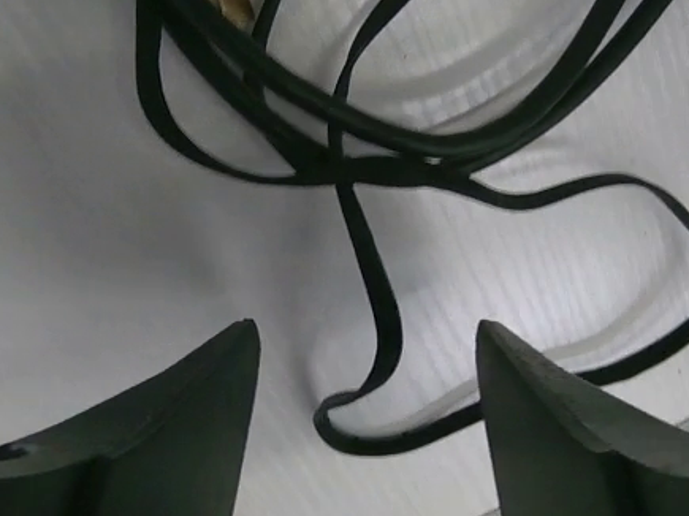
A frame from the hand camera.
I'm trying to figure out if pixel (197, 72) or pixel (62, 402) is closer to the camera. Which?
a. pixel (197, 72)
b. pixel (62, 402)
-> a. pixel (197, 72)
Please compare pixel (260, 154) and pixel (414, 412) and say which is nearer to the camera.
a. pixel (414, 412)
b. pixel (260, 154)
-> b. pixel (260, 154)
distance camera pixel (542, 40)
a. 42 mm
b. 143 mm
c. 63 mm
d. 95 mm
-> b. 143 mm
